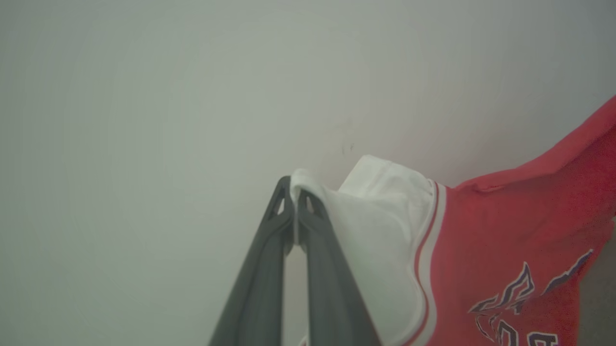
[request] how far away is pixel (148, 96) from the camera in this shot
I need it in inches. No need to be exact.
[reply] About 10 in.
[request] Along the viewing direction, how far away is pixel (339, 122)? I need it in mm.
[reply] Roughly 291 mm.
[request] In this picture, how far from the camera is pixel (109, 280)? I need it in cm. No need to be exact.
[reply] 29 cm from the camera.
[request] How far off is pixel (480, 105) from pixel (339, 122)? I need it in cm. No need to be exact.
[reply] 20 cm or so.
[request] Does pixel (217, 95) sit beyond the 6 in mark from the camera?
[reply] yes
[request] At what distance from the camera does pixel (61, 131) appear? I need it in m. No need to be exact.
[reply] The depth is 0.24 m.
